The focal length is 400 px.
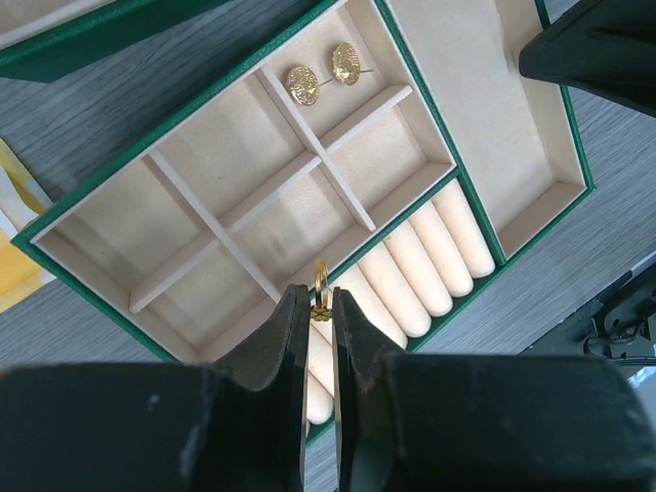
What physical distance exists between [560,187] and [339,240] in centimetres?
13.5

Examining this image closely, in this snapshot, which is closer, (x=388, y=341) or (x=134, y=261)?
(x=388, y=341)

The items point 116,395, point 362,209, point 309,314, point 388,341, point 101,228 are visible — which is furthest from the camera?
point 362,209

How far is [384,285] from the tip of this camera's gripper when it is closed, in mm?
61

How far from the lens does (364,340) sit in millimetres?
93

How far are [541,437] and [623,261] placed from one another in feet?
1.122

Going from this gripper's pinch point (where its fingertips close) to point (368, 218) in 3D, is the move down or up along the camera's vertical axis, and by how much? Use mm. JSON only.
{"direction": "up", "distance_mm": 32}

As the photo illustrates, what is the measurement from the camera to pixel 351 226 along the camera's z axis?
0.648 ft

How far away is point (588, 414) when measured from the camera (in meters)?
0.031

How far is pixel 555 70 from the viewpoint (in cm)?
17.1

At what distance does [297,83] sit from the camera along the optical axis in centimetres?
15.8

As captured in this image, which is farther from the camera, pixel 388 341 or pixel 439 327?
pixel 439 327

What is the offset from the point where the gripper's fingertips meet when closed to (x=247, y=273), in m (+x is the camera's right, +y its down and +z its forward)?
(-0.033, -0.007, 0.031)

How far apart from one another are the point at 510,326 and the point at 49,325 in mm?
279

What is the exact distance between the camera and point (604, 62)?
6.09 inches

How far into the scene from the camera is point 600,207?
274 mm

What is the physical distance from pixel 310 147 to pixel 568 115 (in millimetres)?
132

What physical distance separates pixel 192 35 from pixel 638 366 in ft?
1.366

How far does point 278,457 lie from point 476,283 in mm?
183

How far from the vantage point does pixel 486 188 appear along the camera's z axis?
0.710 ft

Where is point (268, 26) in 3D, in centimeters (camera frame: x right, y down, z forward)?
(-2.6, -9.6, 17.3)

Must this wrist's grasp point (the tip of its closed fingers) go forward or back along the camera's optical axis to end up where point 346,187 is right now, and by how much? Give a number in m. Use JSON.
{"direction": "forward", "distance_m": 0.030}

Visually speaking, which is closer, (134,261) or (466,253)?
(134,261)

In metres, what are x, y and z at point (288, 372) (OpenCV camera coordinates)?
(-0.008, 0.024, 0.077)

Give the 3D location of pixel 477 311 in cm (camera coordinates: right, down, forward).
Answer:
(9.9, 4.2, 26.9)

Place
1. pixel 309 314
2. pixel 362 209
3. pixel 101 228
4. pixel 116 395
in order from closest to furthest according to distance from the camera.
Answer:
pixel 116 395 → pixel 309 314 → pixel 101 228 → pixel 362 209

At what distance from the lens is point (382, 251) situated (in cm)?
19.5
